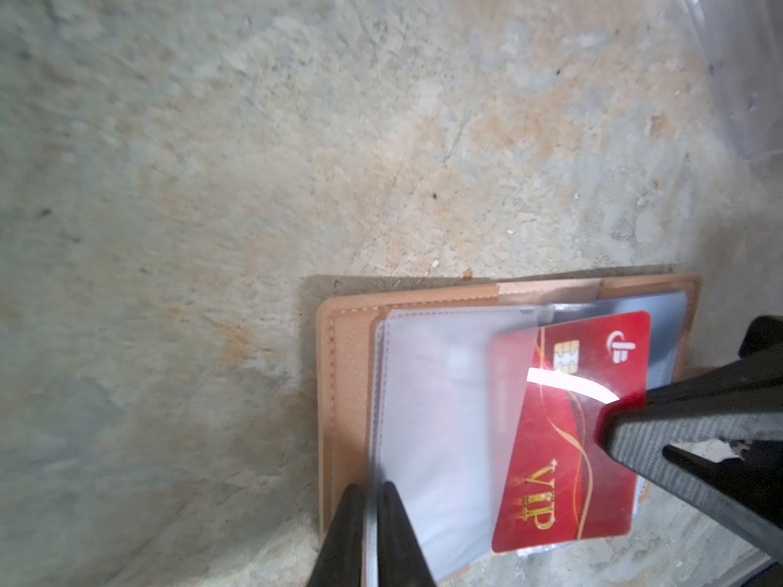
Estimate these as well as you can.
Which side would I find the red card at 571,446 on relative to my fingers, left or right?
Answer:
right
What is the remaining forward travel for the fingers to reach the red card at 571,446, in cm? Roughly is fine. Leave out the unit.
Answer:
2
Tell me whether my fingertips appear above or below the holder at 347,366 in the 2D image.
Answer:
below
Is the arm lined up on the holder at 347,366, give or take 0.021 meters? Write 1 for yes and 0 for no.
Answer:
0
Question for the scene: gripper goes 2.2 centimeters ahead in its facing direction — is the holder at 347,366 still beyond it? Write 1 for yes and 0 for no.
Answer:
0
